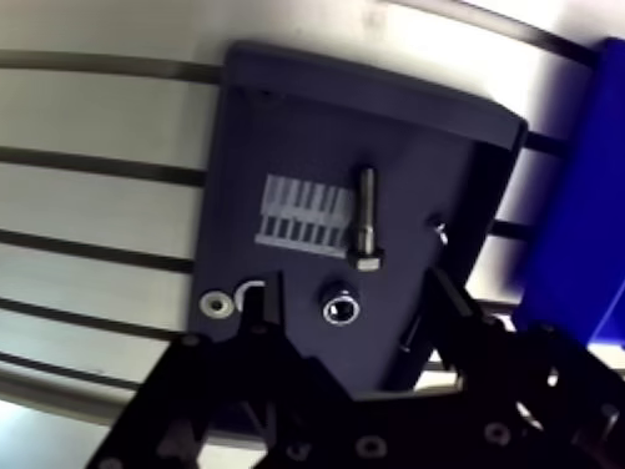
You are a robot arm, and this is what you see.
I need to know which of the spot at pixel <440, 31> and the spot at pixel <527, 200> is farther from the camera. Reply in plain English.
The spot at pixel <527, 200> lies farther out.
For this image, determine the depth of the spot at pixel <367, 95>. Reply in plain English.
Around 175 millimetres.
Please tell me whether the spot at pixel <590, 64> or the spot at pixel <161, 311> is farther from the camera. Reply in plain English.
The spot at pixel <161, 311>.
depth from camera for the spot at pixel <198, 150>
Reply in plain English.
212 millimetres from the camera.
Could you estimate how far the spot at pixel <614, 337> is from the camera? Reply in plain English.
243 millimetres or so.
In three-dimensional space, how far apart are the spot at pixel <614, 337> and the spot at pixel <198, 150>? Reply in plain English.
Looks like 257 millimetres.
